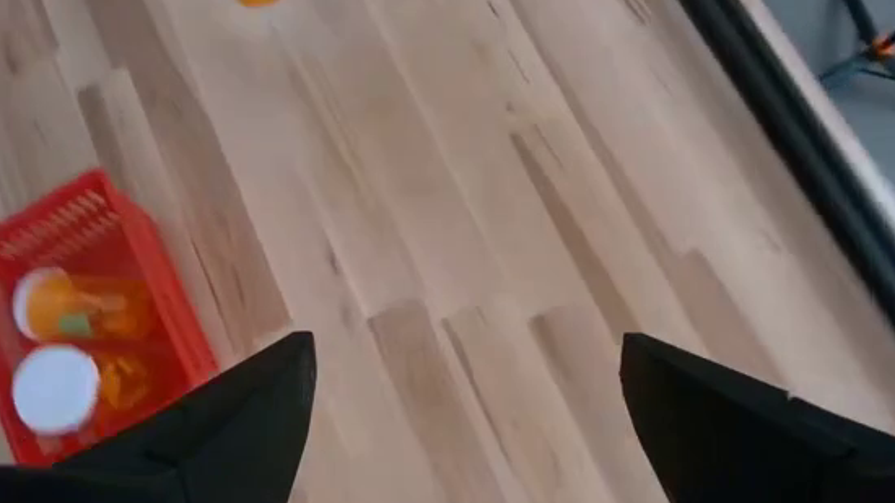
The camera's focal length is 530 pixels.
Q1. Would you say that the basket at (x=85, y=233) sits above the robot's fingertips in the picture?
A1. Yes.

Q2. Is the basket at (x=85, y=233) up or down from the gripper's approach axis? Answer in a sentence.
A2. It's down in the gripper's frame.

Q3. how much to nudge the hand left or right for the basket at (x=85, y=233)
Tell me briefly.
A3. About 23.9 centimetres left, I think.

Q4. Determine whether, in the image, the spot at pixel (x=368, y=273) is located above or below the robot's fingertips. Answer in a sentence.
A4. In the image, the spot at pixel (x=368, y=273) is above the robot's fingertips.

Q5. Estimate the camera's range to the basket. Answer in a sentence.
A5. The basket sits about 35.2 centimetres away.

